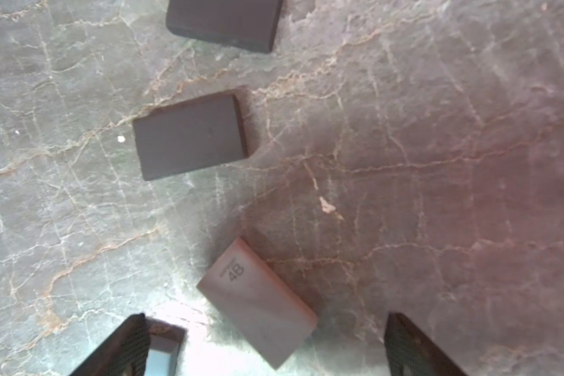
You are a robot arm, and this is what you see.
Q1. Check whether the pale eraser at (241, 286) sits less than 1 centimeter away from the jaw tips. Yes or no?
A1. no

